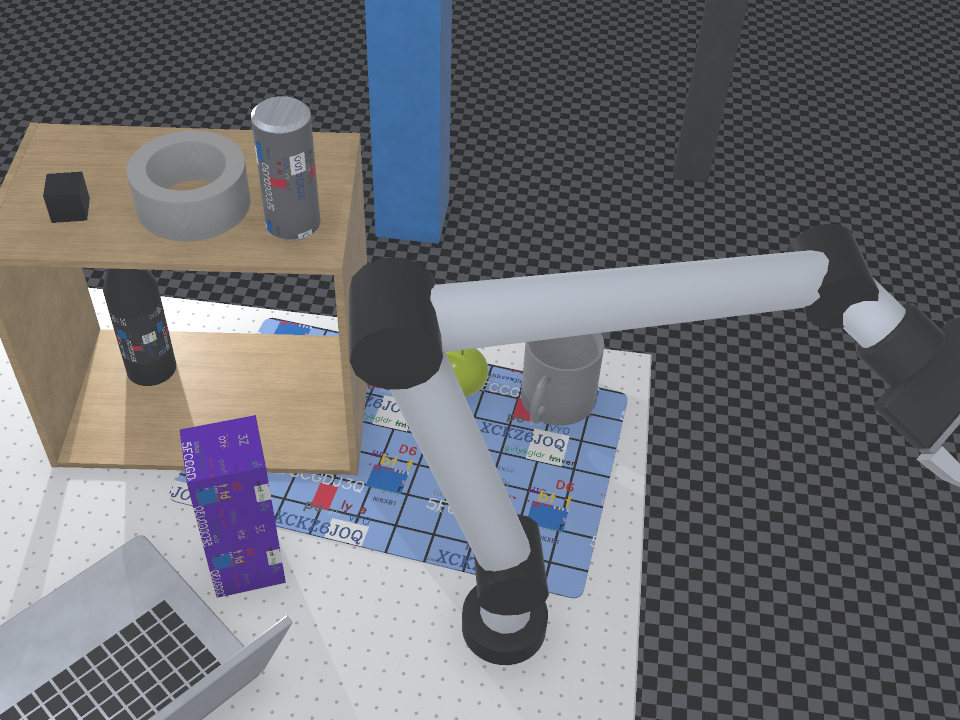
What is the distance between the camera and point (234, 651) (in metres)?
1.163

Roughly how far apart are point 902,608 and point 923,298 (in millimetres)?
862

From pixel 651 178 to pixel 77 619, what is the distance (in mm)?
2104

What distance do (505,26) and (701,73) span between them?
890mm

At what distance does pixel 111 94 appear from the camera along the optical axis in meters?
3.136

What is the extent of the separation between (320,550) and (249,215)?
37.4 cm

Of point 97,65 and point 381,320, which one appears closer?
point 381,320

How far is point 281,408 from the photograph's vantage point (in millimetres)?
1382

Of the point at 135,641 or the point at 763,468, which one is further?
the point at 763,468

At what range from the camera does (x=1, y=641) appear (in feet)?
3.815

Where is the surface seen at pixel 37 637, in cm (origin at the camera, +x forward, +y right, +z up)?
(116.7, -44.6, -28.0)

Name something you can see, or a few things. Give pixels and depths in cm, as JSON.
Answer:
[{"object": "cube", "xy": [66, 197], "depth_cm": 110.3}, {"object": "mug", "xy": [561, 386], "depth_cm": 133.7}]

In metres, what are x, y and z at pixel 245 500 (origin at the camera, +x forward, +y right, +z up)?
(1.111, -0.225, -0.135)

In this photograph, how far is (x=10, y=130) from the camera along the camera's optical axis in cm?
301.5

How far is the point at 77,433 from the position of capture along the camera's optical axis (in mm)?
1347

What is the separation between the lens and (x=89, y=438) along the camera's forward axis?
134.2 centimetres

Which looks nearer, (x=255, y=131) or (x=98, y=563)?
(x=255, y=131)

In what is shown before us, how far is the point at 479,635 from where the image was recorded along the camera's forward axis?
1158 mm
